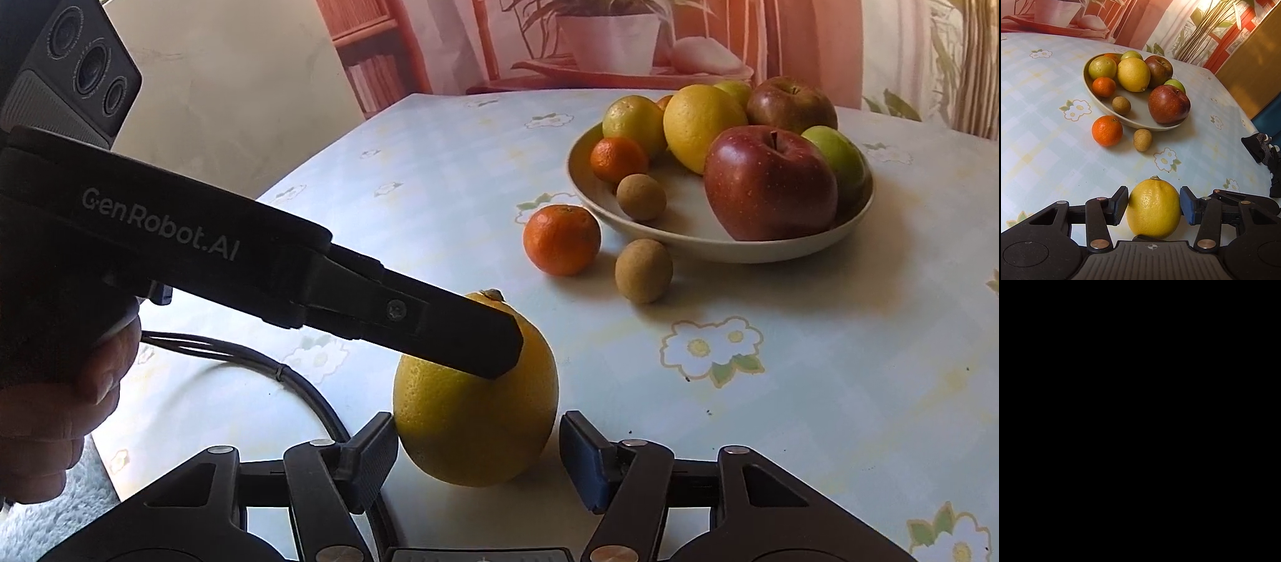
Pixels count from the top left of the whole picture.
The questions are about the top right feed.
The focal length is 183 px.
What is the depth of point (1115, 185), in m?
0.201
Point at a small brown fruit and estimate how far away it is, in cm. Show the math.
Pixel: (1143, 140)
Opposite edges: (1143, 128), (1143, 152)
Span in the image = 152 - 128 = 24 px
Physical span ≈ 3.0 cm
Depth = focal length * physical span / span in the image = 183 * 3.0 / 24 = 22.9 cm
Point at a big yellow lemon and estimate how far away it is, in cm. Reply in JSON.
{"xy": [1154, 216], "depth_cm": 13.5}
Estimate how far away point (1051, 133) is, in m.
0.195
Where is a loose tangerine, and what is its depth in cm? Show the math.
Pixel: (1107, 130)
Opposite edges: (1096, 119), (1118, 142)
Span in the image = sqrt((1118 - 1096)^2 + (142 - 119)^2) = 32 px
Physical span ≈ 3.8 cm
Depth = focal length * physical span / span in the image = 183 * 3.8 / 32 = 21.7 cm
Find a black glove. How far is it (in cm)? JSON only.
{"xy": [1266, 153], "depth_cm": 41.6}
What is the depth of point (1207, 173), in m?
0.286
